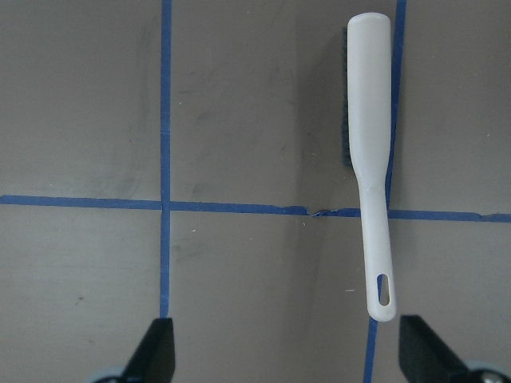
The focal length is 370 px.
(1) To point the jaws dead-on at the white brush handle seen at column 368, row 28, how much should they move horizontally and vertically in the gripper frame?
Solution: You'd move 8.6 cm to the right and 18.7 cm up.
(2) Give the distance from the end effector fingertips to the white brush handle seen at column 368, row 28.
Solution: 27.5 cm in a straight line.
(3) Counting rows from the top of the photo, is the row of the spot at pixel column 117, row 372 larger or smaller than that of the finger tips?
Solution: The row number is larger for the spot at pixel column 117, row 372.
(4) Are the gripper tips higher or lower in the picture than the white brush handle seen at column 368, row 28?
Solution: The gripper tips are lower in the picture.
